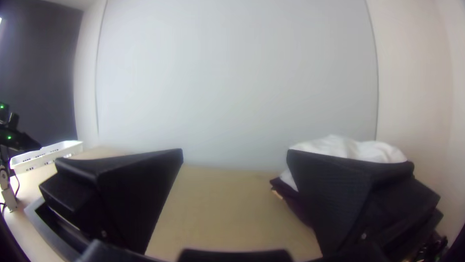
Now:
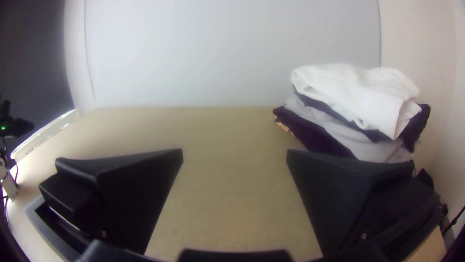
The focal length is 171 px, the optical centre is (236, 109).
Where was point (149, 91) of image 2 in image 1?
[153, 140]
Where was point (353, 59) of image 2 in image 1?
[350, 122]
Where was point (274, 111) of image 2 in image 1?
[270, 181]
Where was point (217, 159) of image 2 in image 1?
[216, 223]
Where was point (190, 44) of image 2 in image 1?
[196, 104]
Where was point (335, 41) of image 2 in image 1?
[333, 106]
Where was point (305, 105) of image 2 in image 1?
hidden
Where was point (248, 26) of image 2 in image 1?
[252, 92]
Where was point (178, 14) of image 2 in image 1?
[187, 71]
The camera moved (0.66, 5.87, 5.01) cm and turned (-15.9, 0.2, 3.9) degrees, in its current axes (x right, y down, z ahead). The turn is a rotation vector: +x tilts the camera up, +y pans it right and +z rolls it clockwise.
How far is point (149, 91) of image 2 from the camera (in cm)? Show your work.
In image 1: (153, 140)
Lens distortion: too large to triangulate
Depth by eye ≈ 83.7 cm
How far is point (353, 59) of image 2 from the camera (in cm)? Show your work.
In image 1: (350, 122)
Lens distortion: too large to triangulate
Depth by eye ≈ 59.9 cm
